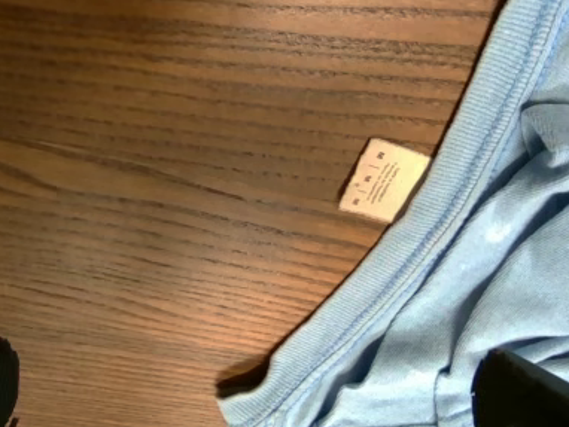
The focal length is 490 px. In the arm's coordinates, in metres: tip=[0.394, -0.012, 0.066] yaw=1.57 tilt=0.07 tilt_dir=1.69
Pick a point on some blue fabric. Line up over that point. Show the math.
Blue fabric: pixel (547, 259)
Where the gripper would land: (231, 200)
Offset right in the picture ≈ 0.106 m
Offset up in the picture ≈ -0.018 m
Picture right, in the arm's axes = (cos(yaw), sin(yaw)) = (cos(1.57), sin(1.57)) = (0.001, 1.000)
Picture up, in the arm's axes = (-sin(yaw), cos(yaw)) = (-1.000, 0.001)
Move = offset right × picture right + offset up × picture up = 0.106 × (0.001, 1.000) + (-0.018) × (-1.000, 0.001) = (0.018, 0.106) m
Goal = tip + move = (0.394, -0.012) + (0.018, 0.106) = (0.412, 0.094) m
Length of the move = √(0.018² + 0.106²) = 0.108 m
Lined up to begin with (within 0.02 m)? 0.108 ≥ 0.02, so no
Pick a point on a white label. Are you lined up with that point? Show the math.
White label: pixel (391, 165)
Where the gripper would land: (231, 200)
Offset right in the picture ≈ 0.053 m
Offset up in the picture ≈ 0.012 m
Picture right, in the arm's axes = (cos(yaw), sin(yaw)) = (cos(1.57), sin(1.57)) = (0.001, 1.000)
Picture up, in the arm's axes = (-sin(yaw), cos(yaw)) = (-1.000, 0.001)
Move = offset right × picture right + offset up × picture up = 0.053 × (0.001, 1.000) + 0.012 × (-1.000, 0.001) = (-0.012, 0.053) m
Goal = tip + move = (0.394, -0.012) + (-0.012, 0.053) = (0.382, 0.041) m
Length of the move = √((-0.012)² + 0.053²) = 0.054 m
Lined up (within 0.02 m)? 0.054 ≥ 0.02, so no
